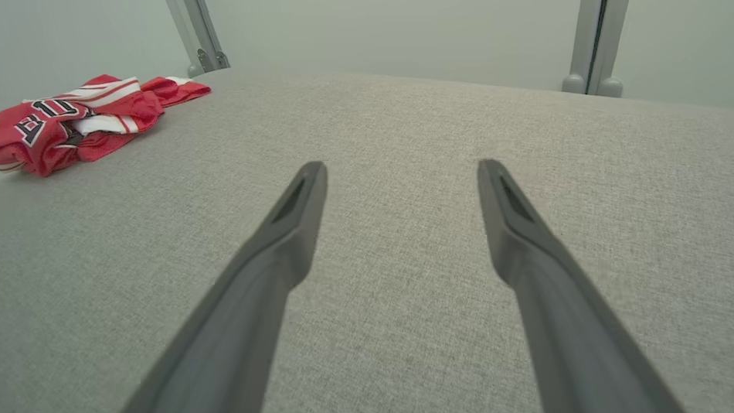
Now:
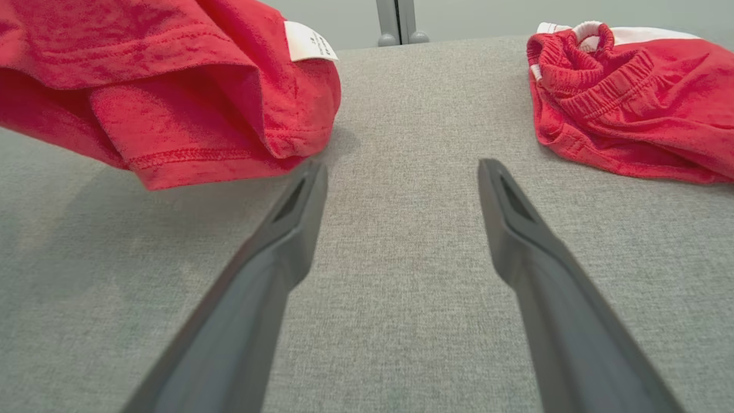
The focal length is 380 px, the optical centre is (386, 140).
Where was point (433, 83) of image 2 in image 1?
[701, 160]
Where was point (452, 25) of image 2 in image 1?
[656, 78]
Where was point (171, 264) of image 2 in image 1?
[437, 297]
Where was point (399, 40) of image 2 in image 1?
[586, 83]
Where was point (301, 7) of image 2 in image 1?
[492, 32]
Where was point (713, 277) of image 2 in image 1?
out of view
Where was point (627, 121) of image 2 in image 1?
out of view
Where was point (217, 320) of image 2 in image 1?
on the gripper
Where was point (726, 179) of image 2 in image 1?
out of view
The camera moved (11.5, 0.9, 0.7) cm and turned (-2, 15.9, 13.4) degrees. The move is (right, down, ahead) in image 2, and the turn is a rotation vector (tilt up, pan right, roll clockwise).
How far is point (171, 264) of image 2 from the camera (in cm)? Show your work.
Match in image 1: (437, 297)
Lens distortion: small
Corrected for the turn = (437, 297) rotated by (2, -15.9, -13.4) degrees = (365, 277)
Disparity in x = 365 - 171 = 194 px
Pixels from centre = 365 - 386 = -21 px
Depth = (focal length * move right - pixels from centre * move ahead) / disparity = (380 * 11.5 - (-21) * 0.7) / 194 = (4370 - (-14.7)) / 194 = 4384.7 / 194 = 22.6 cm
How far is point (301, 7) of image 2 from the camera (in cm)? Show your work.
Match in image 1: (492, 32)
Lens distortion: small
Corrected for the turn = (492, 32) rotated by (2, -15.9, -13.4) degrees = (357, 12)
Disparity in x = 357 - 301 = 56 px
Pixels from centre = 357 - 386 = -29 px
Depth = (focal length * move right - pixels from centre * move ahead) / disparity = (380 * 11.5 - (-29) * 0.7) / 56 = (4370 - (-20.3)) / 56 = 4390.3 / 56 = 78.4 cm
